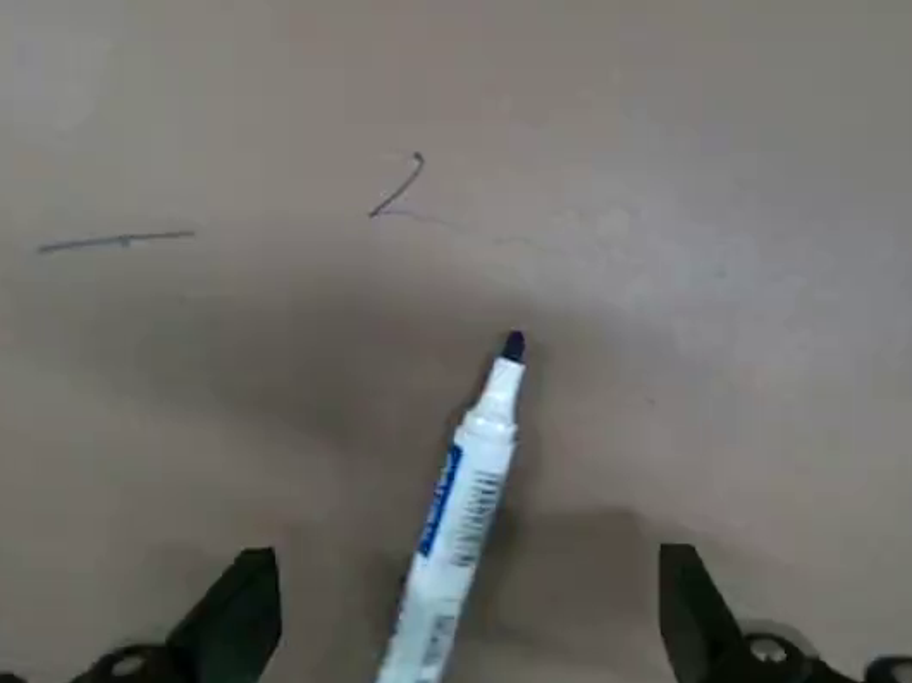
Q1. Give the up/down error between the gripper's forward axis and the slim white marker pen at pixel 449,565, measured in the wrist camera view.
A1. down by 0.2 inches

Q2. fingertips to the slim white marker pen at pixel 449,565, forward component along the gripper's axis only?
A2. 0.2 inches

